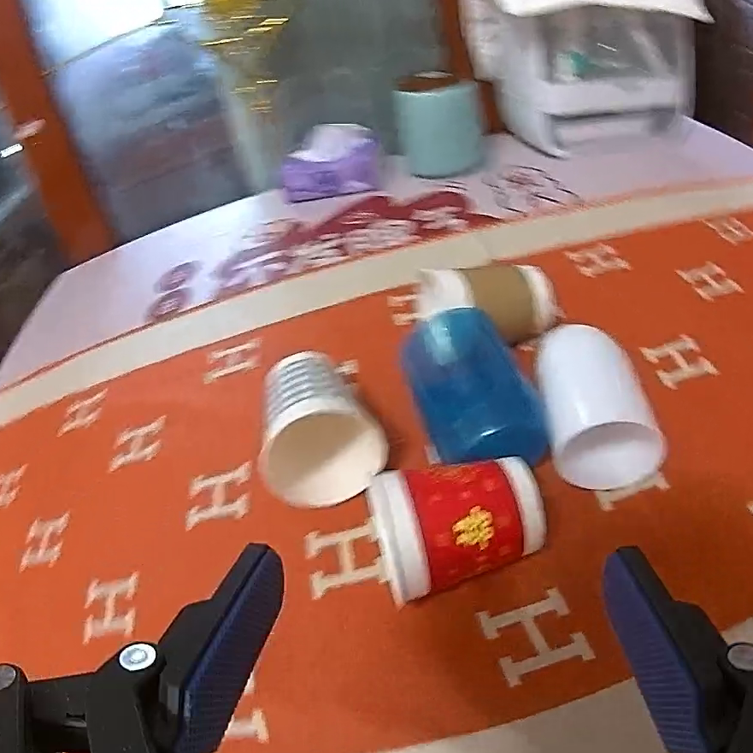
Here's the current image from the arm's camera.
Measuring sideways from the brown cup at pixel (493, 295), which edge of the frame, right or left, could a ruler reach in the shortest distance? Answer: right
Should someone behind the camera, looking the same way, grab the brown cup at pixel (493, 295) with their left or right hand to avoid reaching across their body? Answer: right
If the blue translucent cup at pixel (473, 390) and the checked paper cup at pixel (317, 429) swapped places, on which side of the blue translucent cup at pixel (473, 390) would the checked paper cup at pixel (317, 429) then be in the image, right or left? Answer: right
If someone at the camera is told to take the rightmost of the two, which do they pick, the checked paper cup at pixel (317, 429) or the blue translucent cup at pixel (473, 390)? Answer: the blue translucent cup
